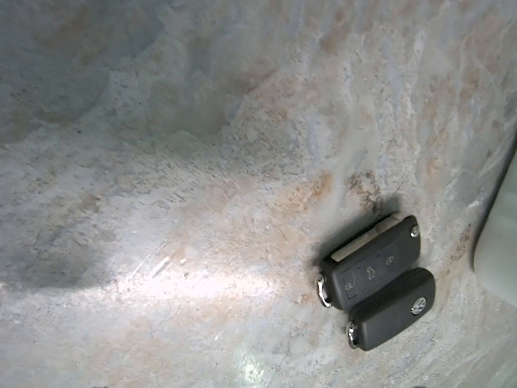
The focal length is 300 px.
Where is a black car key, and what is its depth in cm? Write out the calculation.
Pixel: (390, 311)
Opposite edges: (348, 338), (434, 281)
Span in pixels = √((434 - 348)² + (338 - 281)²) = 103 px
Actual span ≈ 6.6 cm
Distance from the camera = focal length × actual span / span in pixels = 300 × 6.6 / 103 = 19.2 cm
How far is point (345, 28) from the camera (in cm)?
12.6
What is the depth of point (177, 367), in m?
0.152
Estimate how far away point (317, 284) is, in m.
0.163
